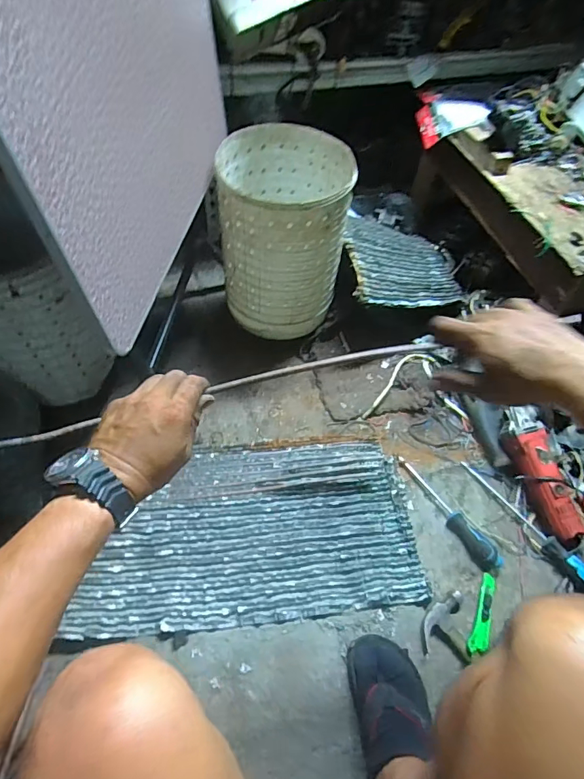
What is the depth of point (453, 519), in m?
0.845
